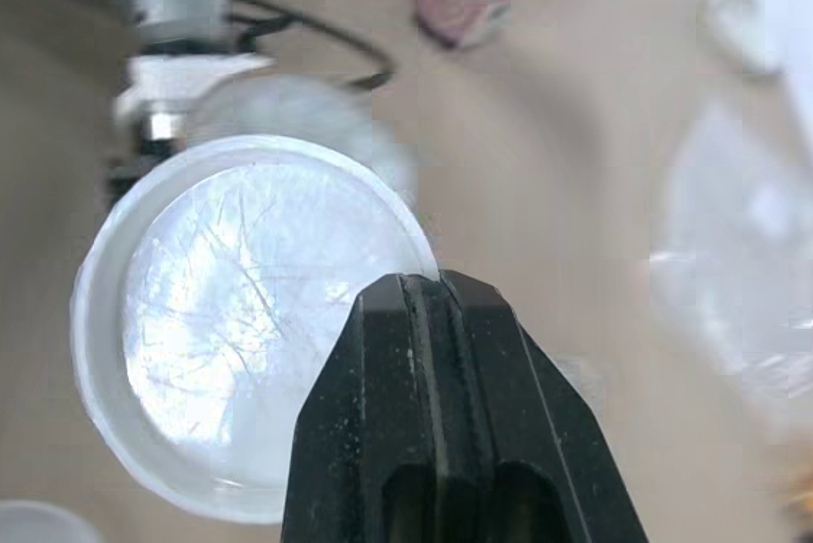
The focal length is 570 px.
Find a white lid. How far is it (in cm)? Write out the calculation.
Location: (222, 278)
Endpoints: (129, 470), (334, 152)
Apparent span = √((334 - 129)² + (470 - 152)²) = 378 px
Actual span ≈ 6.9 cm
Depth = focal length × actual span / apparent span = 570 × 6.9 / 378 = 10.4 cm
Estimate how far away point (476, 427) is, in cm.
6.1
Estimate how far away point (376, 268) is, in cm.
11.1
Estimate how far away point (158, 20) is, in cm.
25.8
